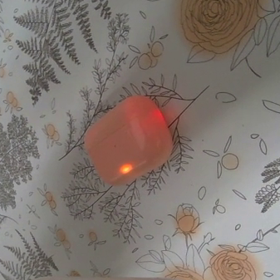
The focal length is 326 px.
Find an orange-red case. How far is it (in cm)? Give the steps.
Location: (127, 140)
Opposite edges: (112, 109), (145, 172)
Size in pixels = sqrt((145 - 112)**2 + (172 - 109)**2) = 71 px
True size ~ 4.3 cm
Depth = focal length * true size / size in pixels = 326 * 4.3 / 71 = 19.7 cm
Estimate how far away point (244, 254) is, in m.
0.183
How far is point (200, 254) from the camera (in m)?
0.203
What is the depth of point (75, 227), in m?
0.281
